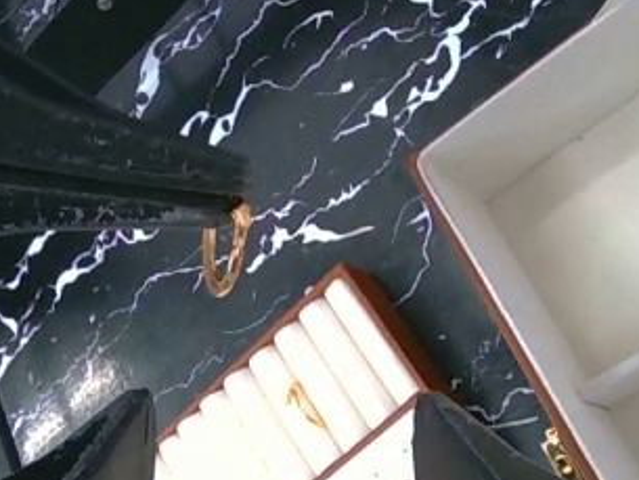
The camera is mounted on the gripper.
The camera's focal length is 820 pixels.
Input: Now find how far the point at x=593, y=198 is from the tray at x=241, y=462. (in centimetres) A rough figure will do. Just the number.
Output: 17
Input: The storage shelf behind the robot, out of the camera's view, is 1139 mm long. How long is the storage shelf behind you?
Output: 1139 mm
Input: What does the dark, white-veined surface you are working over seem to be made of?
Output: Black marble or a marble-look material
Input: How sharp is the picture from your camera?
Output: It is somewhat soft and low in resolution, though the main objects are still clear.
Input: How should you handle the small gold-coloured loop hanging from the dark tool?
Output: Grip it gently so it doesn't bend or drop
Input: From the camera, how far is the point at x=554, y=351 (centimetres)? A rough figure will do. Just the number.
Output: 26
